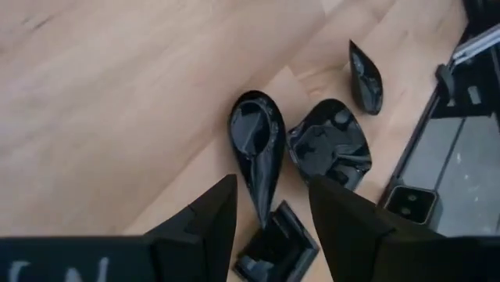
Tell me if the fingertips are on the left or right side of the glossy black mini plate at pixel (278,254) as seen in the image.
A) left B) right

A

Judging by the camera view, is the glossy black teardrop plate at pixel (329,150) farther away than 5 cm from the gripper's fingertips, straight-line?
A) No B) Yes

B

